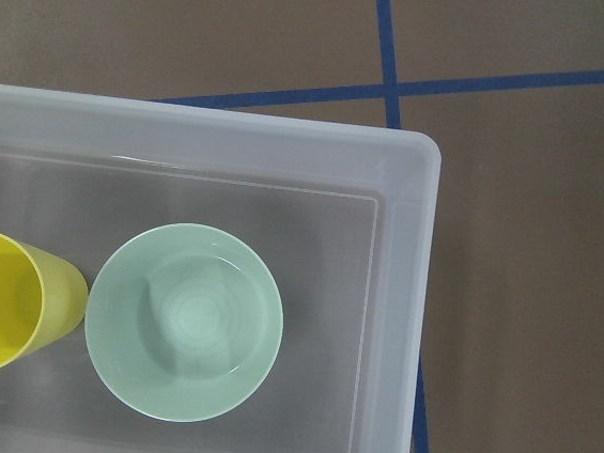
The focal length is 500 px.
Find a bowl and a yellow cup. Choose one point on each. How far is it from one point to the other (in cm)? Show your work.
Bowl: at (184, 322), depth ≈ 34.6 cm
Yellow cup: at (4, 302), depth ≈ 32.9 cm
Difference in the image plane ≈ 11.6 cm
Depth difference = 34.6 − 32.9 = 1.7 cm
Distance = √(difference in the image plane² + depth difference²) = √(11.6² + 1.7²) = 11.7 cm
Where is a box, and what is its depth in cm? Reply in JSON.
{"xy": [416, 322], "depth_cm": 25.0}
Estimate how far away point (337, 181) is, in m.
0.348
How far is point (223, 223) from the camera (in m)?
0.353
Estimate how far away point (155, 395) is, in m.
0.316
